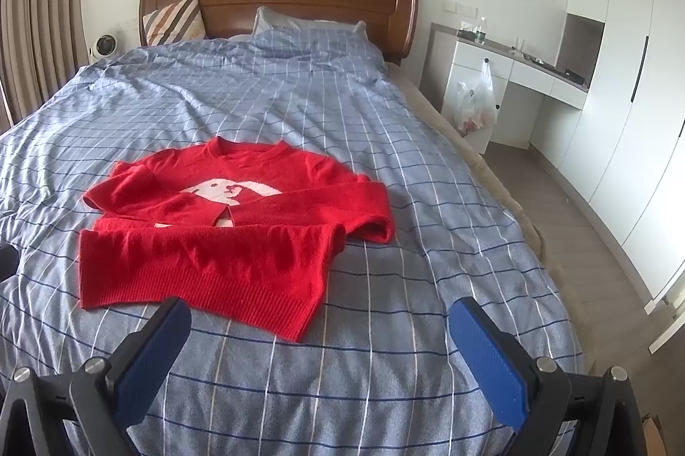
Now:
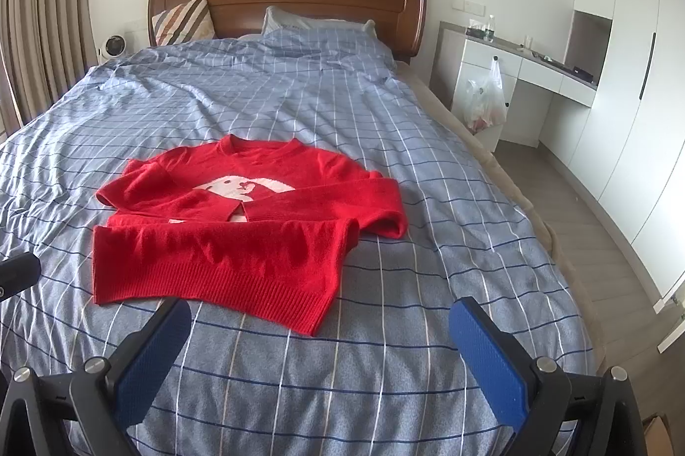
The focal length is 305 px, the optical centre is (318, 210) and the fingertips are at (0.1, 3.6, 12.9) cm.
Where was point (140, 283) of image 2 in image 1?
[126, 288]
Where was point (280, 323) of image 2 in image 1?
[266, 329]
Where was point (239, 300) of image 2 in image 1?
[225, 306]
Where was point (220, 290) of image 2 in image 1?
[205, 295]
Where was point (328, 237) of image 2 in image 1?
[314, 242]
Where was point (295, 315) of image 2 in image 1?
[281, 321]
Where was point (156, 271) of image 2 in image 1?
[142, 276]
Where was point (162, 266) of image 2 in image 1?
[148, 271]
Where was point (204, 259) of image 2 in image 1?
[190, 264]
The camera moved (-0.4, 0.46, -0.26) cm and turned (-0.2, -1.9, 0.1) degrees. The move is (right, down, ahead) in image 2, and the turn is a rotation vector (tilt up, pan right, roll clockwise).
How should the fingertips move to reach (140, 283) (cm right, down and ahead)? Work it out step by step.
In image 1: (126, 288)
Lens distortion: too large to triangulate
Depth by eye ≈ 29.8 cm
Right of the camera ≈ -20.2 cm
Down from the camera ≈ 8.3 cm
From the fingertips = (right, down, depth) - fingertips = (-20.2, 8.3, 29.8) - (0.1, 3.6, 12.9) = (-20.3, 4.7, 16.9) cm
Between the fingers? no
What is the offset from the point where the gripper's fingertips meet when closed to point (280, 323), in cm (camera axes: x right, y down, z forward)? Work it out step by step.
In image 1: (266, 329)
Lens distortion: small
Corrected for the turn = (266, 329) rotated by (0.2, 1.9, -0.1) degrees = (277, 327)
Shift in y = 327 - 323 = 4 px, too small to triangulate
Depth by eye ≈ 28.7 cm
Right of the camera ≈ -3.8 cm
Down from the camera ≈ 11.3 cm
From the fingertips = (right, down, depth) - fingertips = (-3.8, 11.3, 28.7) - (0.1, 3.6, 12.9) = (-3.9, 7.7, 15.8) cm
Between the fingers? no
